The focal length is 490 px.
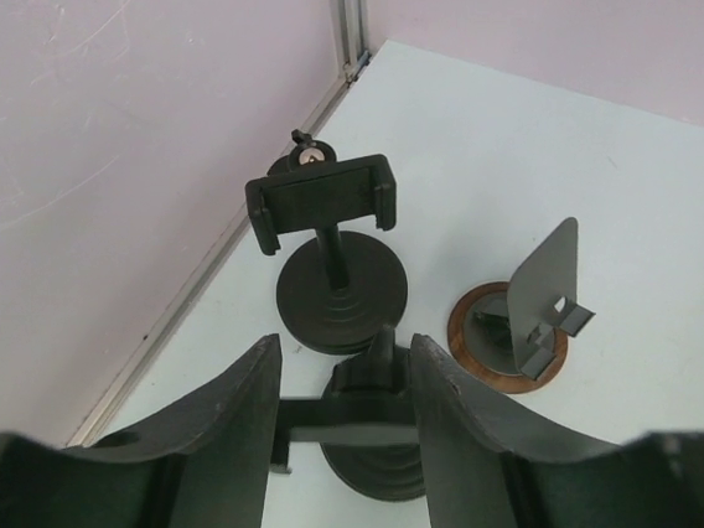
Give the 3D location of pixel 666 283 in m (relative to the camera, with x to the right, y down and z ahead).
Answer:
(0.261, 0.016, 0.398)

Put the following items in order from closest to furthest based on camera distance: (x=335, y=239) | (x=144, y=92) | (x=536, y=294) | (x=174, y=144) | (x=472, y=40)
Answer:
1. (x=536, y=294)
2. (x=335, y=239)
3. (x=144, y=92)
4. (x=174, y=144)
5. (x=472, y=40)

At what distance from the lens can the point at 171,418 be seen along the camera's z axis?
0.083 m

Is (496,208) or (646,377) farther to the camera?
(496,208)

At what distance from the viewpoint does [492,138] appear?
487 millimetres

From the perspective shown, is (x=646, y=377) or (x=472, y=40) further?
(x=472, y=40)

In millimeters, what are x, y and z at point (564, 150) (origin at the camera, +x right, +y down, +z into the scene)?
(207, -110, 472)

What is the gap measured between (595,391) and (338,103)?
0.376 metres

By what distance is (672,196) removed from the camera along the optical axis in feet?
1.433

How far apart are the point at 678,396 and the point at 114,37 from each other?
0.471 meters

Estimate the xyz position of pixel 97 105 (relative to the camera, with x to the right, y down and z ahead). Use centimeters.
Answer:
(-17.0, -10.6, 32.5)

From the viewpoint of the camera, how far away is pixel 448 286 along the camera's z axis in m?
0.414

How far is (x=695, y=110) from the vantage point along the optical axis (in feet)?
1.503

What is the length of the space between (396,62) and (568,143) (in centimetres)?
20.9

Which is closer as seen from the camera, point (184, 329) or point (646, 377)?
point (646, 377)

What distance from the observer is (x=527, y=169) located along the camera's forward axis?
1.528 ft

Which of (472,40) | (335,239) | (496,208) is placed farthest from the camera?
(472,40)

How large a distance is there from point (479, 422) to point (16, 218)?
1.074 ft

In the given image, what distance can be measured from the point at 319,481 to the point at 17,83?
318 mm

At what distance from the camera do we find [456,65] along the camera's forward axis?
539mm

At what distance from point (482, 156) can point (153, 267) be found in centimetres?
32.7

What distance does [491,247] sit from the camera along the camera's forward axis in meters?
0.429

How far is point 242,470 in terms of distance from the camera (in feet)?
0.308
